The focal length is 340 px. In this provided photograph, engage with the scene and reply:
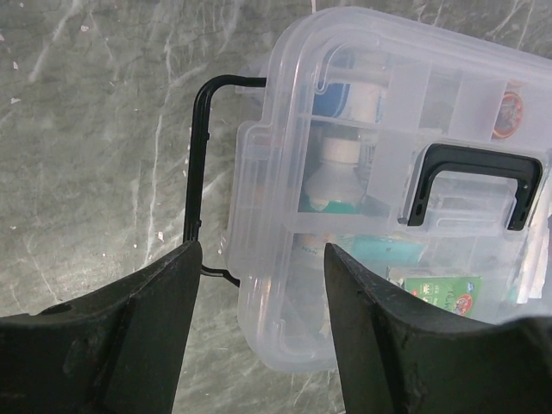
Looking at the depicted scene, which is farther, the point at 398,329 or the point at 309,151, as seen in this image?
the point at 309,151

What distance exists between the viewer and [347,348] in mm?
100

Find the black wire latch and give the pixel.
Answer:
(200, 172)

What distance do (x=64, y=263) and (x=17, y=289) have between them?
3.6 centimetres

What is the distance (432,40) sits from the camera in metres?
0.139

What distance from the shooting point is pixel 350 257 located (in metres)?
0.121

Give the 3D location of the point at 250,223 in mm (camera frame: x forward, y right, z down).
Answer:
(140, -10, 6)

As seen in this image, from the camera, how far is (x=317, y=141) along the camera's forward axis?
0.447 feet

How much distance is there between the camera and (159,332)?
9.4 centimetres

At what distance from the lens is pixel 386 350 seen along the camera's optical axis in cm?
6.7

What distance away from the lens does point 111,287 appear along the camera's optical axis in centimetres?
9.2

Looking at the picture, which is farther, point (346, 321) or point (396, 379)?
point (346, 321)

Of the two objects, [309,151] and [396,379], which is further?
[309,151]

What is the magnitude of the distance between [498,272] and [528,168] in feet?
0.206

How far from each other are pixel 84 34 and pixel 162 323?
0.201m

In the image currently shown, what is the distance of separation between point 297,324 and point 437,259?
84 millimetres

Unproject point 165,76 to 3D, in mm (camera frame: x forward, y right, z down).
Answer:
(229, -75, -91)

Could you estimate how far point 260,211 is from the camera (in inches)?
5.43
